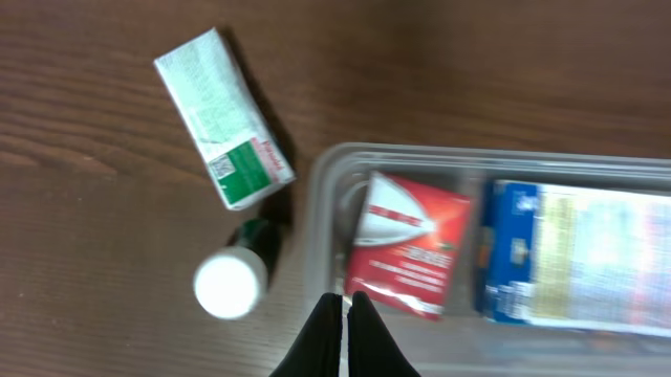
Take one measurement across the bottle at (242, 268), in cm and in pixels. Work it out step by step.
Real size ≈ 2.9 cm
Edge pixels: (222, 248), (266, 292)
Apparent size = √((266 − 222)² + (292 − 248)²) = 62 px
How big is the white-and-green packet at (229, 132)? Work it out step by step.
Real size ≈ 12.0 cm
Edge pixels: (183, 44), (263, 197)
Apparent size = √((263 − 183)² + (197 − 44)²) = 173 px
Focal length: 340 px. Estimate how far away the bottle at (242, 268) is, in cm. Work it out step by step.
Distance from the camera = focal length × real size ÷ apparent size = 340 × 2.9 ÷ 62 = 15.9 cm
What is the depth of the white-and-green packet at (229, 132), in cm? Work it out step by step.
Distance from the camera = focal length × real size ÷ apparent size = 340 × 12.0 ÷ 173 = 23.6 cm
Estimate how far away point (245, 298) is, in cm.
15.4
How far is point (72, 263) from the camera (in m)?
0.262
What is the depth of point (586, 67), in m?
0.269
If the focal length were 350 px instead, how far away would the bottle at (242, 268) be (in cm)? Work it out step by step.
Distance from the camera = focal length × real size ÷ apparent size = 350 × 2.9 ÷ 62 = 16.4 cm
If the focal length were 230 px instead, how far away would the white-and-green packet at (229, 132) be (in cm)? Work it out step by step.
Distance from the camera = focal length × real size ÷ apparent size = 230 × 12.0 ÷ 173 = 16.0 cm
